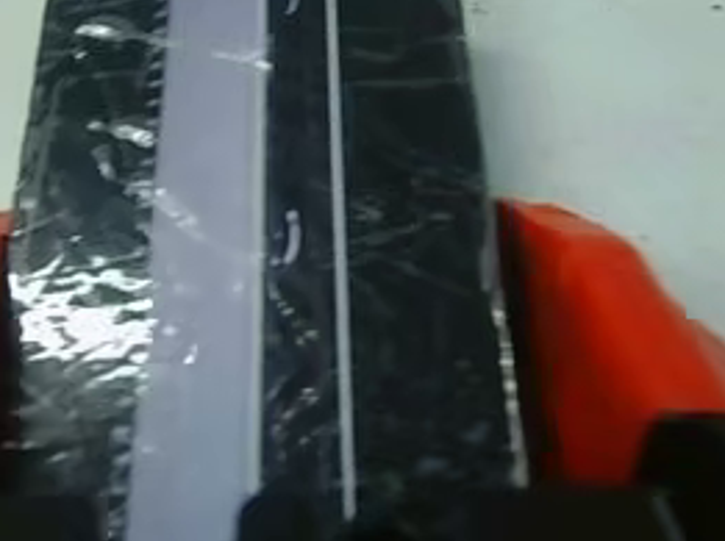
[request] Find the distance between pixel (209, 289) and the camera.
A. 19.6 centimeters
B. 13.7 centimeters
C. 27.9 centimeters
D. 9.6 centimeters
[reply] D. 9.6 centimeters
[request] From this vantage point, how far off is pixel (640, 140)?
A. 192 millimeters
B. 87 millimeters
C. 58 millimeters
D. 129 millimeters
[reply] D. 129 millimeters
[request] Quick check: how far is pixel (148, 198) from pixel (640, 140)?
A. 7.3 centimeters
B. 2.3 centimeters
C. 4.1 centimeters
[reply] A. 7.3 centimeters
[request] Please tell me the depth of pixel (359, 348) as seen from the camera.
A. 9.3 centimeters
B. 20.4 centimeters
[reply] A. 9.3 centimeters
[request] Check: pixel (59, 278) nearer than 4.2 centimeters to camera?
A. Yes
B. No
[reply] B. No
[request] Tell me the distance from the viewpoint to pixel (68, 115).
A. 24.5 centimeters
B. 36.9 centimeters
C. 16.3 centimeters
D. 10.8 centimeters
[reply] D. 10.8 centimeters
